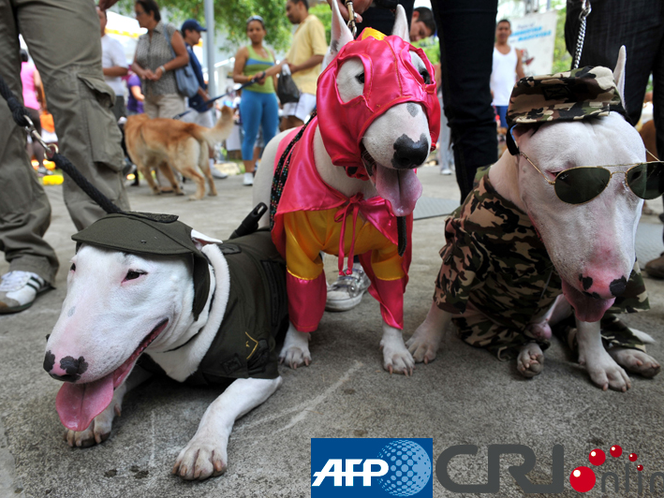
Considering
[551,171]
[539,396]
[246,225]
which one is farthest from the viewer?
[246,225]

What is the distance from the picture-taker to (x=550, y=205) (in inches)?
44.4

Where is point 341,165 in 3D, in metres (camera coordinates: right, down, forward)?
(0.03, -0.26, 1.35)

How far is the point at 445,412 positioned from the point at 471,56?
1571 millimetres

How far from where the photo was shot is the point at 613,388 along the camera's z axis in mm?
1437

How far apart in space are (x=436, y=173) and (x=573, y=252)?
7855 millimetres

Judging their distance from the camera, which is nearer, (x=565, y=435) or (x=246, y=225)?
(x=565, y=435)

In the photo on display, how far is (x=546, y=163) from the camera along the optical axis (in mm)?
1113

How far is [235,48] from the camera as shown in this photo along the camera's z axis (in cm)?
1981

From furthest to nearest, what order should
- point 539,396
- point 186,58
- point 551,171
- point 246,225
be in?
1. point 186,58
2. point 246,225
3. point 539,396
4. point 551,171

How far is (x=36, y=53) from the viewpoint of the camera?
2.04 metres

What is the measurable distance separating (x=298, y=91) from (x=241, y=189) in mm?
1927

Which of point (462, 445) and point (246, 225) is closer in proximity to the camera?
point (462, 445)

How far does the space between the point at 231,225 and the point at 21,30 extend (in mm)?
2109

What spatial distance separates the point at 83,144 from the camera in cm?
213

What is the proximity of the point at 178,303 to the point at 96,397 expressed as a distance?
286mm

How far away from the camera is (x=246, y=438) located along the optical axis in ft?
3.95

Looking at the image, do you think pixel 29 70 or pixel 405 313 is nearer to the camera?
pixel 405 313

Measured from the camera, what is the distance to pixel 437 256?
3001 mm

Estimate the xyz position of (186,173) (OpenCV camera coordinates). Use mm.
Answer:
(-1928, -1000, 5750)

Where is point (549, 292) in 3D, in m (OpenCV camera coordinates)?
(0.73, 0.15, 1.50)

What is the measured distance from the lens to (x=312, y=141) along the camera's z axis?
5.07 ft

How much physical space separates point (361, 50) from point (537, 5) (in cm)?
1472
